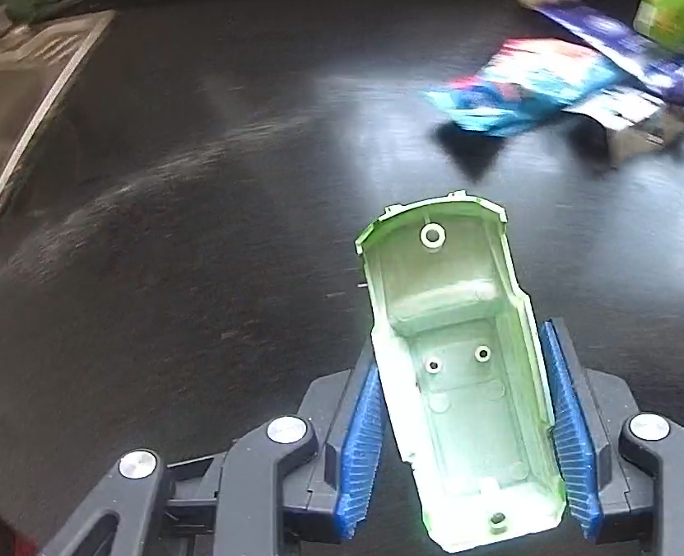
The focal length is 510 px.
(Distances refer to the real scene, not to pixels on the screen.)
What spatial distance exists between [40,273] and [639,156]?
416mm

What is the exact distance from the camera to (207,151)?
1.097ft

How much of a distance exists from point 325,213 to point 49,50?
1.350 feet

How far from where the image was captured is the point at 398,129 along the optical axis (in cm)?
30.4

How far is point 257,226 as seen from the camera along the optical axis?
300 mm

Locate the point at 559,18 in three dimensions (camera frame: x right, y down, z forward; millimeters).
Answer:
(145, -179, 293)

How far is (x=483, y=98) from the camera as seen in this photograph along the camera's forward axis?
27.3cm

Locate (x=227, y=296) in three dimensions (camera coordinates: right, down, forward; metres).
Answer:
(-0.066, 0.012, 0.286)

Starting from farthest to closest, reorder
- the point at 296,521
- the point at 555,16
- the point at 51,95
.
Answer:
the point at 51,95, the point at 555,16, the point at 296,521

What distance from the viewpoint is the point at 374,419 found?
0.101 meters

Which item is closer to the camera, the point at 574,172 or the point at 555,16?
the point at 574,172

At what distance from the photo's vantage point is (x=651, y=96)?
0.806ft

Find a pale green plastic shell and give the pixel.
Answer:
[461,375]

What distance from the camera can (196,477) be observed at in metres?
0.084

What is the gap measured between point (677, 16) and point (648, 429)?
0.285 metres

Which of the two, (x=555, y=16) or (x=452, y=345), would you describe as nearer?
(x=452, y=345)

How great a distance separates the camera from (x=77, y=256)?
1.071ft

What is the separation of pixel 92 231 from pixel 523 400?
1.057ft

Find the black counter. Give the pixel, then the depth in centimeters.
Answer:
(214, 210), 31.3 centimeters
